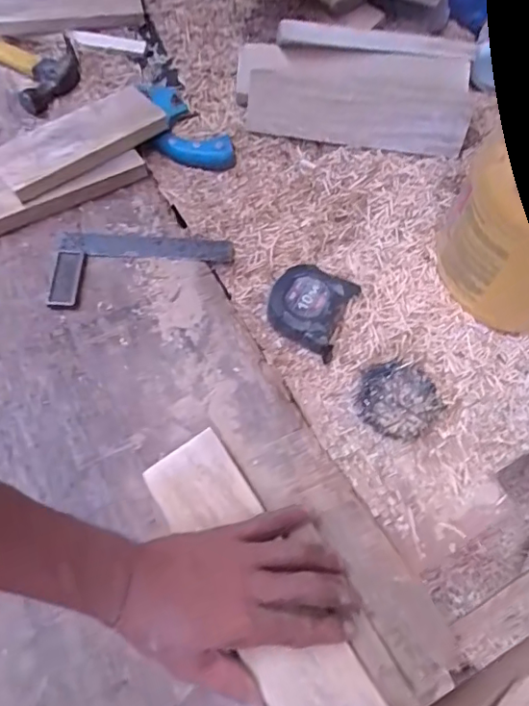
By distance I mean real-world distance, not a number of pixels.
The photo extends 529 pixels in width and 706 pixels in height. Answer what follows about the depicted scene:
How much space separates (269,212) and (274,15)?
12.62 inches

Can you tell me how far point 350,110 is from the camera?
2.165 ft

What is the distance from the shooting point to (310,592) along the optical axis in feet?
1.295

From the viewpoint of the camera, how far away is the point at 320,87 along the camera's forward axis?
0.673 m

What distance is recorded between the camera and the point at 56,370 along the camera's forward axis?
21.04 inches

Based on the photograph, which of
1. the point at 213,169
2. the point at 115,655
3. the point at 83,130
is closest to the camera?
the point at 115,655

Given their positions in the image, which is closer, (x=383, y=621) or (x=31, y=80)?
(x=383, y=621)

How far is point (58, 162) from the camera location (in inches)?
23.83

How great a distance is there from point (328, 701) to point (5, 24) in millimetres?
813

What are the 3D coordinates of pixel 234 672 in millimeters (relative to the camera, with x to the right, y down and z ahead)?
(-23, 239, 406)

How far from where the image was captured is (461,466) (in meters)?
0.535

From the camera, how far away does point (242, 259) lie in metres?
0.625

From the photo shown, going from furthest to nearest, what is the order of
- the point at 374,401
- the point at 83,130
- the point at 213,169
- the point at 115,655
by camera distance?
1. the point at 213,169
2. the point at 83,130
3. the point at 374,401
4. the point at 115,655

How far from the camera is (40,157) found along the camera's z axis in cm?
60.6

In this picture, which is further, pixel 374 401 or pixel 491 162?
pixel 374 401

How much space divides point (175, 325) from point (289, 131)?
0.305 m

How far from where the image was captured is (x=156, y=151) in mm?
682

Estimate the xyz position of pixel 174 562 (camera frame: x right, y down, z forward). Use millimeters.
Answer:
(-65, 151, 392)

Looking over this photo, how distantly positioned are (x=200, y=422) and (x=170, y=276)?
172mm

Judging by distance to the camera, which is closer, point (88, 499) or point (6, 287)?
point (88, 499)

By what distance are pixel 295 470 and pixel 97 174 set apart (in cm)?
40.2

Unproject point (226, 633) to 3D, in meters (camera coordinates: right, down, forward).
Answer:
(-0.026, 0.191, 0.370)

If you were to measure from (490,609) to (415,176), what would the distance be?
0.470 metres
